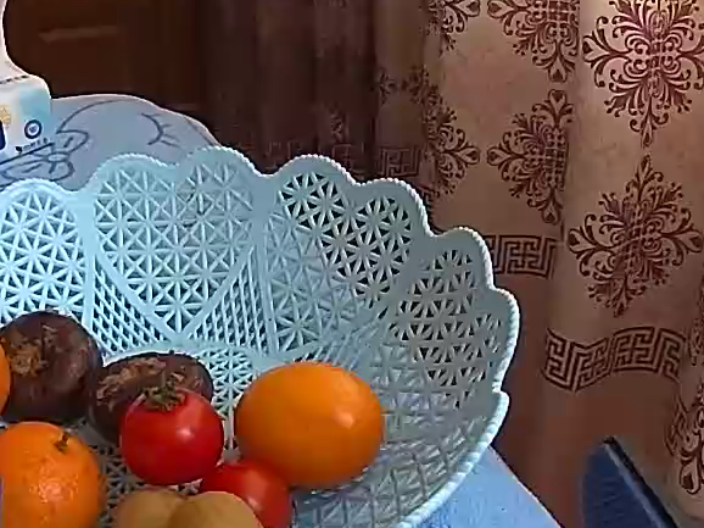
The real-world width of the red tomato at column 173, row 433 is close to 28mm.
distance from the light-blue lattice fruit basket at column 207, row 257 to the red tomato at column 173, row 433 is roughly 119mm
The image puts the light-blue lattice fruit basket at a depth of 305mm.
